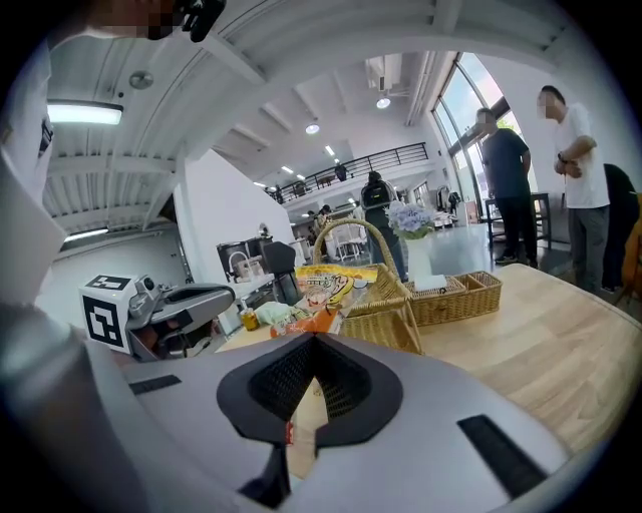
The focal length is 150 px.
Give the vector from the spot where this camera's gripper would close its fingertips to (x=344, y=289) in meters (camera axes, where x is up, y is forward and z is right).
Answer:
(0.027, 0.016, 0.029)

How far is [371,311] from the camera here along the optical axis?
0.205m

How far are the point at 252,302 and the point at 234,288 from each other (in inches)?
12.62

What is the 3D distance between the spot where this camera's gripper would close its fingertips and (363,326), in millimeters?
389

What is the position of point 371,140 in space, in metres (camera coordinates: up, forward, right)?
(4.156, 4.428, 1.897)

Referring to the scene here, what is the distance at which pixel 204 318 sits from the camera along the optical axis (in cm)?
14.7

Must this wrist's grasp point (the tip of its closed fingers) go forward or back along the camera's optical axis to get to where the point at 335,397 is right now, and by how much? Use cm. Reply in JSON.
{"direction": "back", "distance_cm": 3.1}

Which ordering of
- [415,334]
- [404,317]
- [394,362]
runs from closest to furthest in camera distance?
[394,362] → [415,334] → [404,317]

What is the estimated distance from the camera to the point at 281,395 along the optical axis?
6.7cm

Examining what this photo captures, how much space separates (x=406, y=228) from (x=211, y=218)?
2534 mm

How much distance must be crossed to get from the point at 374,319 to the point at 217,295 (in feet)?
1.397

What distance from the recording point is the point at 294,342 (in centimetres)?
9.1

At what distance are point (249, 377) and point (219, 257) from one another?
2.410 m

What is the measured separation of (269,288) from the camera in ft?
5.341

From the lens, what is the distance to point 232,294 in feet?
0.582

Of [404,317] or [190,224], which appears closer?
[404,317]

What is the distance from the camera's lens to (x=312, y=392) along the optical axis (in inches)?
10.98

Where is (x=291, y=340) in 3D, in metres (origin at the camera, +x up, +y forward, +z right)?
(-0.055, 0.093, -0.018)

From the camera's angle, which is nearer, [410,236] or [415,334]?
[415,334]

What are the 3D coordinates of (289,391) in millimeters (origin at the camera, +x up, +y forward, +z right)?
(-80, 73, -17)

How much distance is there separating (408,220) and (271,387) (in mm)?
522

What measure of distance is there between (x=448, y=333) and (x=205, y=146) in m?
2.728

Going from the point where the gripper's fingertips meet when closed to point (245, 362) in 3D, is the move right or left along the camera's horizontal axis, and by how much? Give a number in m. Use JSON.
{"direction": "left", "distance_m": 0.029}

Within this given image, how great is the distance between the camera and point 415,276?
19.21 inches

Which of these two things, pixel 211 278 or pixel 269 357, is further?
pixel 211 278

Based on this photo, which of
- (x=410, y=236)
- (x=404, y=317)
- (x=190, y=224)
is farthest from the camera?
(x=190, y=224)

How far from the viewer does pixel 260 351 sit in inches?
2.94
